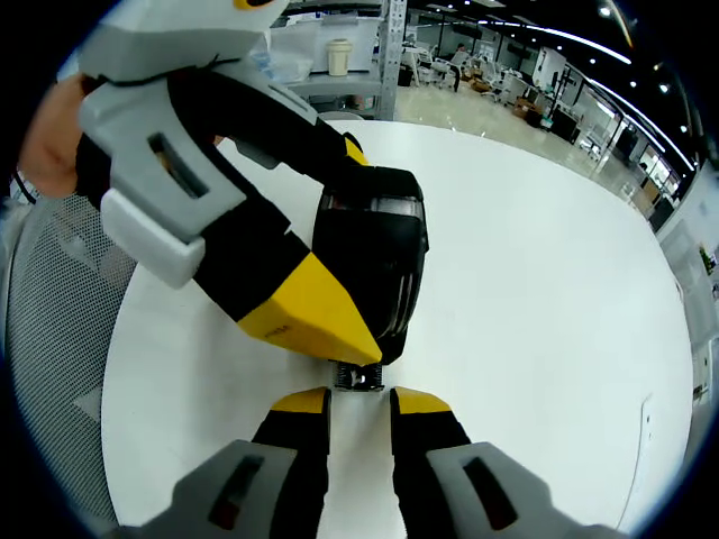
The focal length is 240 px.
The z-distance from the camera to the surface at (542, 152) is 215.6 cm.
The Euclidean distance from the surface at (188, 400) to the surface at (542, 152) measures 364.7 cm.
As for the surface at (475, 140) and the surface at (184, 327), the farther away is the surface at (475, 140).
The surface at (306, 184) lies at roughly 21.4 cm from the camera.
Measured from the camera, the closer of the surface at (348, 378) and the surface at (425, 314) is the surface at (348, 378).
